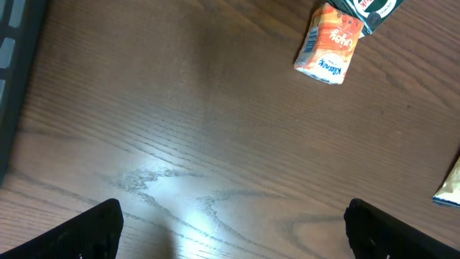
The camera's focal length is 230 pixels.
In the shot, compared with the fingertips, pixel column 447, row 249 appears lower.
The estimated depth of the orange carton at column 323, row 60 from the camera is 25 cm.
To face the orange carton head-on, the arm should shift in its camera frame up.
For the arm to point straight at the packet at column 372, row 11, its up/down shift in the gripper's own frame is 8 cm up.
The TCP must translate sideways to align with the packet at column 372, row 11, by 16 cm to the right.
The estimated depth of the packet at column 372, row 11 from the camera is 25 cm.
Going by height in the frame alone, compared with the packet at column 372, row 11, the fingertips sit lower.
